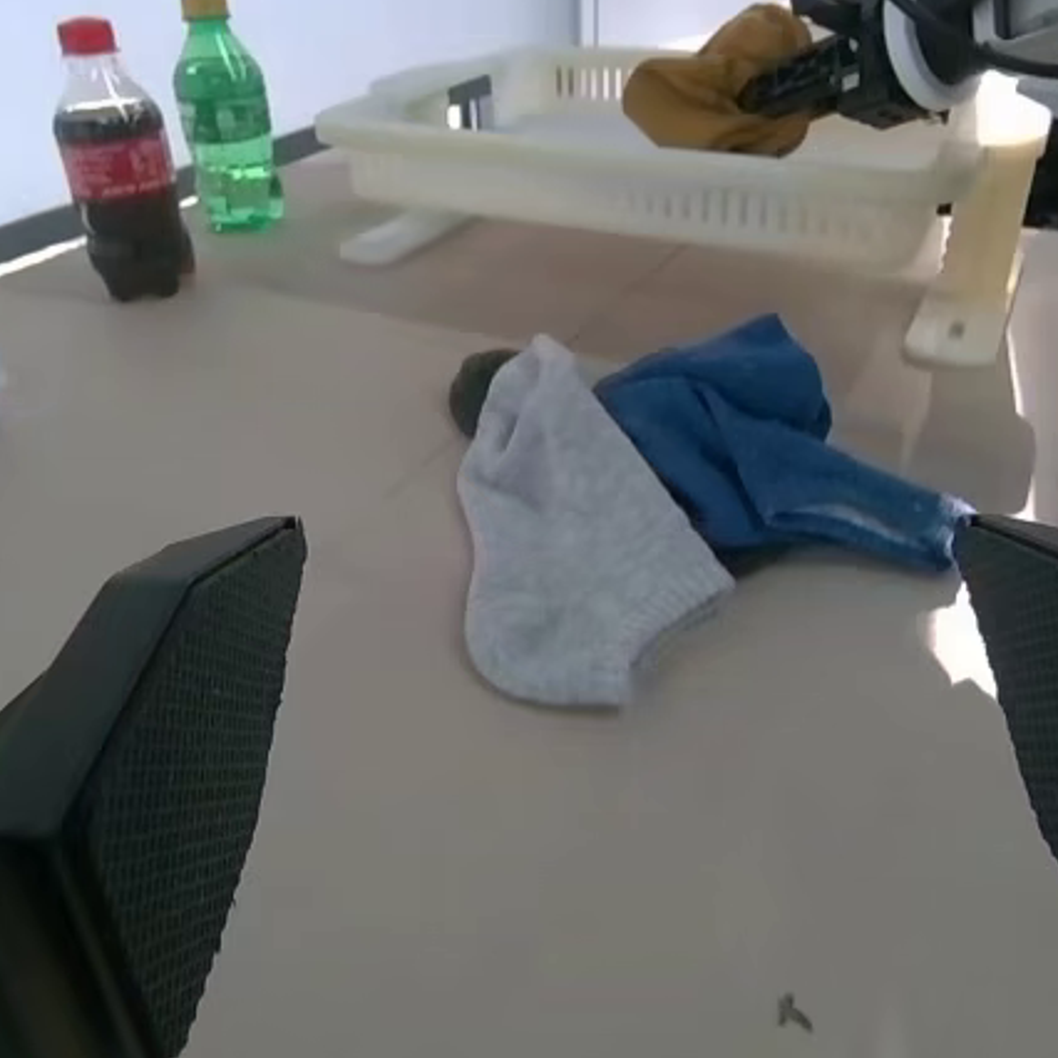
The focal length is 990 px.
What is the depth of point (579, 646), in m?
0.314
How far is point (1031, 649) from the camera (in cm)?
8.8
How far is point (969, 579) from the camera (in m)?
0.098
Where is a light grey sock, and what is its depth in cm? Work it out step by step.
Location: (592, 565)
Edges: (467, 601), (649, 471)
Size in pixels = √((649 - 467)² + (601 - 471)²) = 224 px
Real size ≈ 8.1 cm
Distance from the camera = focal length × real size / size in pixels = 990 × 8.1 / 224 = 35.8 cm
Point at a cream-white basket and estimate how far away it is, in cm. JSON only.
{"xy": [872, 212], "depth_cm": 43.1}
